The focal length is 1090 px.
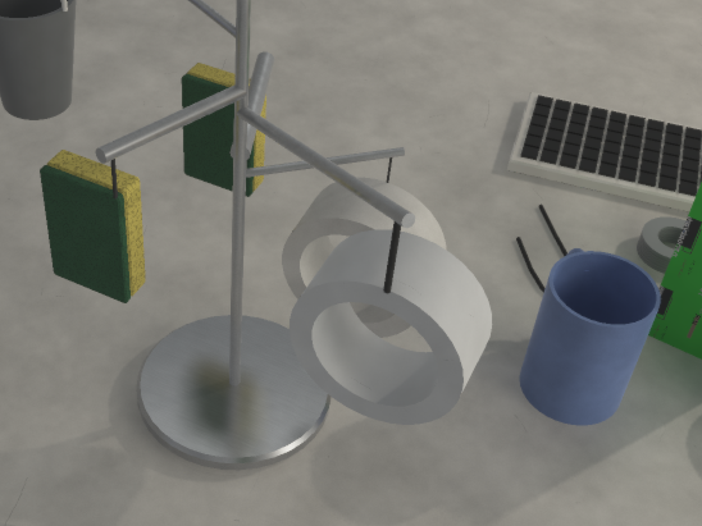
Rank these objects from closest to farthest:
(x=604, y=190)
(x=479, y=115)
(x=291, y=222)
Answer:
(x=291, y=222)
(x=604, y=190)
(x=479, y=115)

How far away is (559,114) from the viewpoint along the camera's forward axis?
45.16 inches

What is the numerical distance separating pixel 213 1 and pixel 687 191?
0.586m

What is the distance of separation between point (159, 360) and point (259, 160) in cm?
17.8

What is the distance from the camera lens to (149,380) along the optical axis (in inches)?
32.92

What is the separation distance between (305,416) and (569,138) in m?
0.455

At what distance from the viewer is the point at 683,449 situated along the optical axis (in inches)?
33.66

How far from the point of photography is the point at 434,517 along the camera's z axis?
2.579 feet

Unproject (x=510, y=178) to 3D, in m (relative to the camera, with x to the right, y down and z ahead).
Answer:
(0.156, -0.083, 1.088)

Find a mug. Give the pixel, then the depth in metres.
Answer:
(582, 351), 0.810 metres

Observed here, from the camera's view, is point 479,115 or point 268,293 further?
point 479,115

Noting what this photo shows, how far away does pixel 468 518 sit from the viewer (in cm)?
78.8

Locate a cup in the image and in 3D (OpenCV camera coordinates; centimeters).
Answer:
[27, 44], at (-20.4, -13.9, 67.8)

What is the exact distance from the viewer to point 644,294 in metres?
0.838

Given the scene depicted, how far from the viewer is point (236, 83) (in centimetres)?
65.5

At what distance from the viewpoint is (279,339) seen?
881 mm

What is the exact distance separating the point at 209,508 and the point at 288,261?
188 millimetres

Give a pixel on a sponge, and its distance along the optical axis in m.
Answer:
(94, 225), 0.642 m

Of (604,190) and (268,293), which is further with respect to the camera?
(604,190)

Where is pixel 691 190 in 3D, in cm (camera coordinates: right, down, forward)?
(32.4, -6.9, 107.1)
